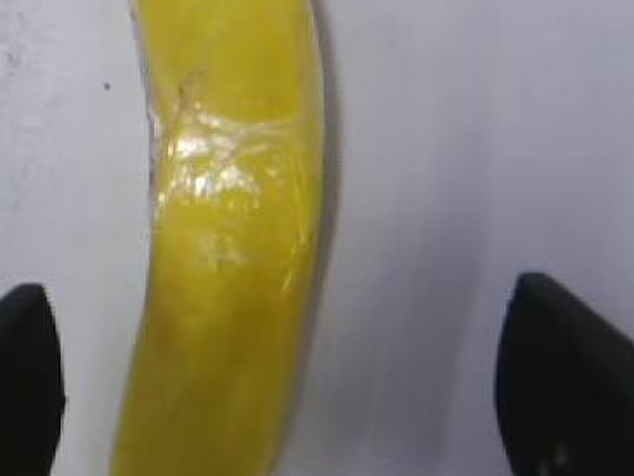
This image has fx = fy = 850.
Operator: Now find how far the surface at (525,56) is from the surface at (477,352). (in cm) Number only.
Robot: 6.4
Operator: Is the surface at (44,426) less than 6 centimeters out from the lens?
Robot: No
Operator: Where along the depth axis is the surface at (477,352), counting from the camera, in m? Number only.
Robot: 0.188
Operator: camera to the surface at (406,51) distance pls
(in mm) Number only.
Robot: 175
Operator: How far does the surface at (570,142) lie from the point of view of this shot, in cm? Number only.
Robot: 18.2
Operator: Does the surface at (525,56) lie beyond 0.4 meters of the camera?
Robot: No
